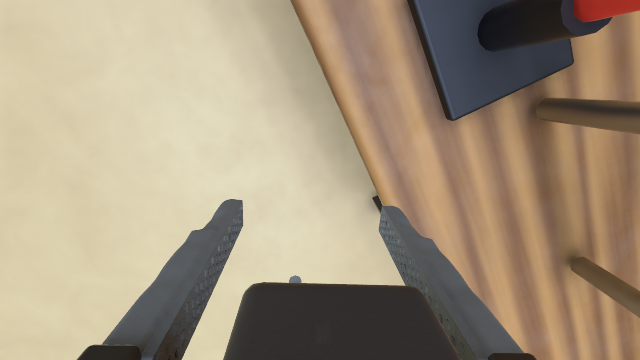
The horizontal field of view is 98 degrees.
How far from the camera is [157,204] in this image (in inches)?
47.14

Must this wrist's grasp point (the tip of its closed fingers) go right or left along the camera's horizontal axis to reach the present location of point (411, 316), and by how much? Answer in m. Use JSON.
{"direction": "right", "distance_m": 0.018}

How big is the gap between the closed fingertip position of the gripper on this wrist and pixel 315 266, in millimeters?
1225

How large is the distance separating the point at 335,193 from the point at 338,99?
94.9 cm

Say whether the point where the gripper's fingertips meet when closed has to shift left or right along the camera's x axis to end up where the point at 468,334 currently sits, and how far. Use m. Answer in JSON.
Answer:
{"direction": "right", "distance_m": 0.047}

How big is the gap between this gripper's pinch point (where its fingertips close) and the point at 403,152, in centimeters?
16.2

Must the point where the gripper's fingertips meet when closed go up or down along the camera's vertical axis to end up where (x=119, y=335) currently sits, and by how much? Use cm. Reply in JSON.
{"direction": "down", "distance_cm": 1.9}

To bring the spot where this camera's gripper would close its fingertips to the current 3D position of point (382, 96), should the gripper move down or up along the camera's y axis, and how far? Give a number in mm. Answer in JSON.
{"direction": "up", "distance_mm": 102}

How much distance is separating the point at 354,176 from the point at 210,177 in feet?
1.976

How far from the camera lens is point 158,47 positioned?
3.310 feet

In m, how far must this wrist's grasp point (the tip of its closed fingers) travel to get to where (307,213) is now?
1.082

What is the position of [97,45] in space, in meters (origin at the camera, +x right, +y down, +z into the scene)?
(-0.789, -0.477, 0.999)

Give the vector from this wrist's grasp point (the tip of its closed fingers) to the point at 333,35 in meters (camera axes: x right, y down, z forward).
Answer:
(0.017, -0.151, 0.087)

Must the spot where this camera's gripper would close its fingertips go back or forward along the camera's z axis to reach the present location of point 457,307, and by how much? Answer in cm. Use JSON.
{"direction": "back", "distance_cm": 7.8}

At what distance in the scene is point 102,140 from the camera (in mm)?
1104

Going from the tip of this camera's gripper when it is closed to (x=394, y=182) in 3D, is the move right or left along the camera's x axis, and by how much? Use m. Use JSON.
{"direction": "right", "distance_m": 0.084}

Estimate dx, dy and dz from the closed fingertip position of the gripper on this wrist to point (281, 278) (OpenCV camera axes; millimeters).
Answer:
(-179, 449, 1176)

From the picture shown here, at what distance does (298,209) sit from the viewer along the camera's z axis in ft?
4.045

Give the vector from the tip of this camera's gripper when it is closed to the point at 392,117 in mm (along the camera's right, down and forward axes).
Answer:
(76, -83, 112)

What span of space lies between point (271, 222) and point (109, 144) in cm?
71.1
